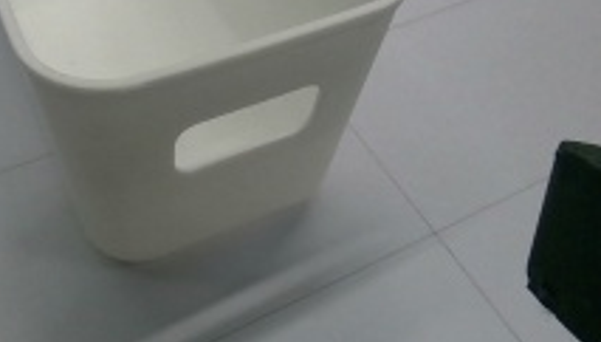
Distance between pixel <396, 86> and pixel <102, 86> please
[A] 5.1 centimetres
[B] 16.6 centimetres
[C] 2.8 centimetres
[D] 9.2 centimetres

B

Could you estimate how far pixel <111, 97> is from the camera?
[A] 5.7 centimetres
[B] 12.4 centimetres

B

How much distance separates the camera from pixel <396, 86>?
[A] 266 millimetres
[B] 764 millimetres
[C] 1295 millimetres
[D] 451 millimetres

A

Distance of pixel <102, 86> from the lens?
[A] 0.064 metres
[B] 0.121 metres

B

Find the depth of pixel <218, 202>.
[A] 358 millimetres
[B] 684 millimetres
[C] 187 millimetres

C

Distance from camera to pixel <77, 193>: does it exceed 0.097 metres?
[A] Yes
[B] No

A

